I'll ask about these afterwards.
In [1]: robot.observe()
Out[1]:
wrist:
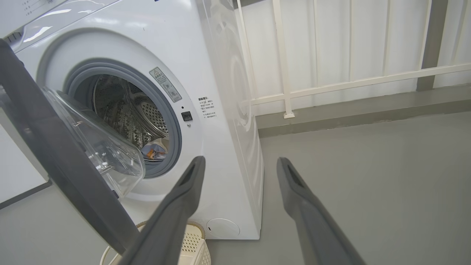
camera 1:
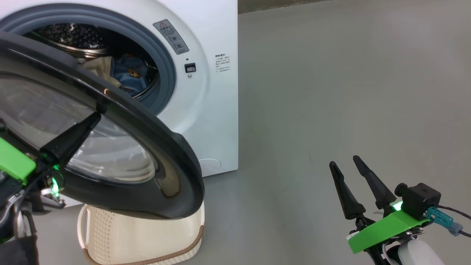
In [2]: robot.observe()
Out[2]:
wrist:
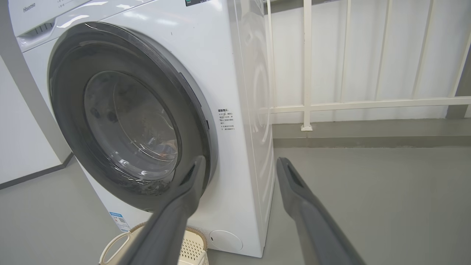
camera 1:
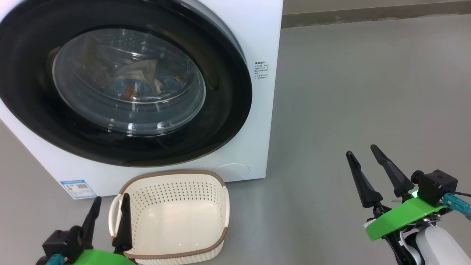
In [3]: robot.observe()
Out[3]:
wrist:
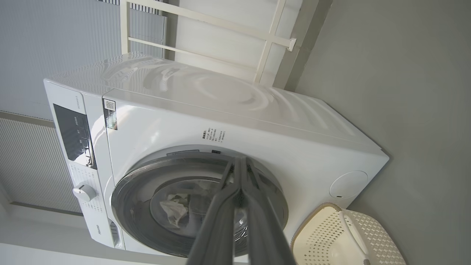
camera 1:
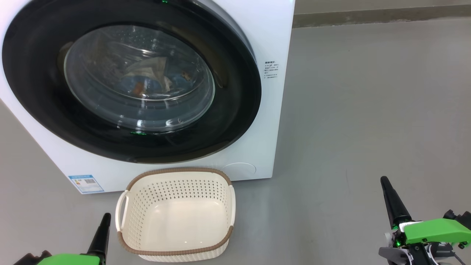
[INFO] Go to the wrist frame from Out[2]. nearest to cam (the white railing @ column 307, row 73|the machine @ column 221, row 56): The machine.
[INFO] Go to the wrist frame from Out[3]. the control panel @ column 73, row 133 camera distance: 37.9 cm.
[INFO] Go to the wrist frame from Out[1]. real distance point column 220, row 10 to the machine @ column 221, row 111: 25.2 cm.
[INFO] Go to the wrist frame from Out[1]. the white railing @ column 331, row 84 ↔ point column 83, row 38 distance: 117.0 cm.
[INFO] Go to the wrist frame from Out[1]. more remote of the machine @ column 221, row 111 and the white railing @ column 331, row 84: The white railing.
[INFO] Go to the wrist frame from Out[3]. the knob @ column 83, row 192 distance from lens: 45.2 cm.
